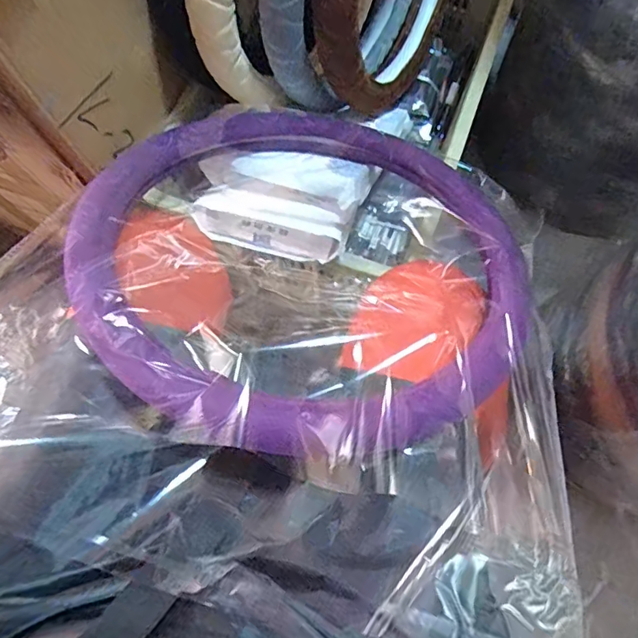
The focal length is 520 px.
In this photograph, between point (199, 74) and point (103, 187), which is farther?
point (199, 74)

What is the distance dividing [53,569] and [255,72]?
511mm

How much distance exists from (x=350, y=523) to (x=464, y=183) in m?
0.373

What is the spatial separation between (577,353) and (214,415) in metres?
0.473

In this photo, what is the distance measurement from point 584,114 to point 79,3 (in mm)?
591

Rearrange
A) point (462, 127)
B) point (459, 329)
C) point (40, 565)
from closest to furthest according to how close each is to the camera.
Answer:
point (40, 565) < point (459, 329) < point (462, 127)

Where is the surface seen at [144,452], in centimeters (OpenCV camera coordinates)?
(-11.9, 9.1, 35.1)

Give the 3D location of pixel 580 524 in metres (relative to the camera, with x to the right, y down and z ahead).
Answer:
(0.367, 0.289, 0.724)

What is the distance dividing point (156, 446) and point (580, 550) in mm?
650

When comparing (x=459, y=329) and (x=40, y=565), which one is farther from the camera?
(x=459, y=329)

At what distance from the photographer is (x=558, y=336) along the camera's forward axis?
68.5 centimetres

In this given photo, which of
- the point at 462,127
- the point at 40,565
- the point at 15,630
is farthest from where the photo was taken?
the point at 462,127

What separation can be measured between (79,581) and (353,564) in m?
0.167

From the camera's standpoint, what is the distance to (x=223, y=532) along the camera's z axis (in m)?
0.337

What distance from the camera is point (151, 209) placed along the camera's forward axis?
43.9cm

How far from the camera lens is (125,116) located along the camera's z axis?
552mm

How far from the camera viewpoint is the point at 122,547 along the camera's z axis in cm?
32.3

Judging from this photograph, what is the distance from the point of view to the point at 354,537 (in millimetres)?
337

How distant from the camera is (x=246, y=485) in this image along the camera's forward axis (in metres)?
0.356

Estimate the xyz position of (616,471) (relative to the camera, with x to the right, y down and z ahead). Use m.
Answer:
(0.346, 0.177, 0.598)

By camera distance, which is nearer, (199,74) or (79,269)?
(79,269)

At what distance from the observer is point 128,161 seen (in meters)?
0.433

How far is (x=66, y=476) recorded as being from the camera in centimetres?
34.4
